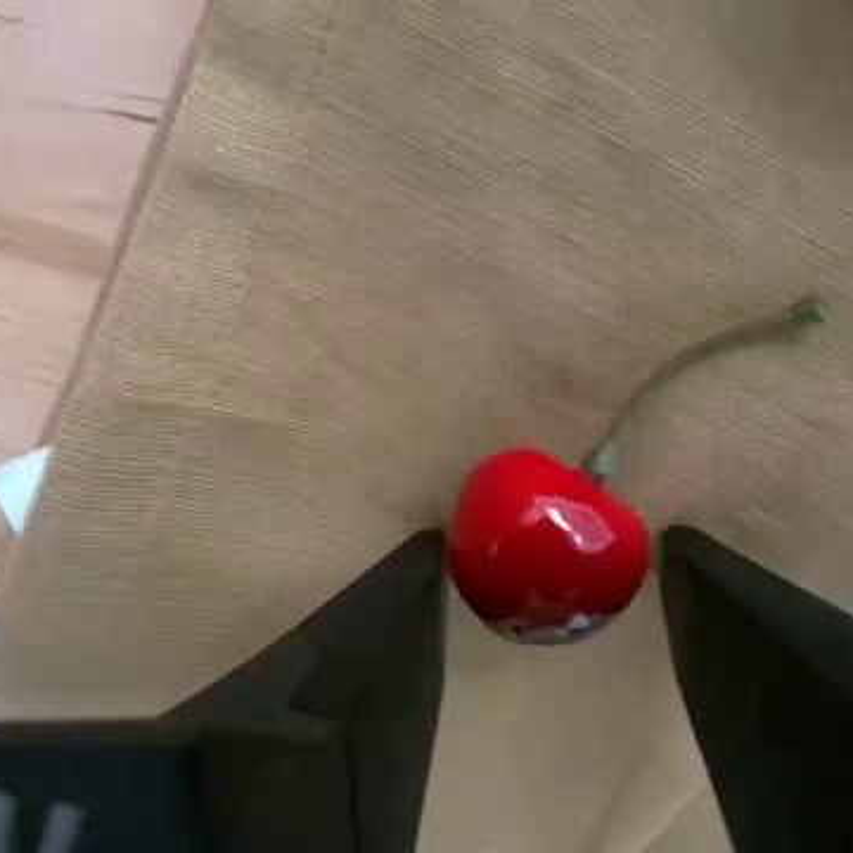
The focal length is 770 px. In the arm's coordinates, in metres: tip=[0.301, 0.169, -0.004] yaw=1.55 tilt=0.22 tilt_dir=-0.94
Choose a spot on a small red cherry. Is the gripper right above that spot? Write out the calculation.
Small red cherry: at (550, 558)
Going straight down, the gripper lands at: (568, 557)
Offset right in the image ≈ -0.002 m
Offset up in the image ≈ 0.011 m
Image right, in the arm's axes = (cos(yaw), sin(yaw)) = (cos(1.55), sin(1.55)) = (0.021, 1.000)
Image up, in the arm's axes = (-sin(yaw), cos(yaw)) = (-1.000, 0.021)
Move = offset right × image right + offset up × image up = -0.002 × (0.021, 1.000) + 0.011 × (-1.000, 0.021) = (-0.011, -0.002) m
Target = tip + move = (0.301, 0.169) + (-0.011, -0.002) = (0.290, 0.167) m
Distance to move = √((-0.011)² + (-0.002)²) = 0.011 m
Lined up (within 0.02 m)? 0.011 < 0.02, so yes
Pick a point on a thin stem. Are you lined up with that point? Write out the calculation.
Thin stem: at (766, 330)
Going straight down, the gripper lands at: (568, 557)
Offset right in the image ≈ 0.021 m
Offset up in the image ≈ 0.035 m
Image right, in the arm's axes = (cos(yaw), sin(yaw)) = (cos(1.55), sin(1.55)) = (0.021, 1.000)
Image up, in the arm's axes = (-sin(yaw), cos(yaw)) = (-1.000, 0.021)
Move = offset right × image right + offset up × image up = 0.021 × (0.021, 1.000) + 0.035 × (-1.000, 0.021) = (-0.035, 0.022) m
Target = tip + move = (0.301, 0.169) + (-0.035, 0.022) = (0.266, 0.191) m
Distance to move = √((-0.035)² + 0.022²) = 0.041 m
Lined up (within 0.02 m)? 0.041 ≥ 0.02, so no
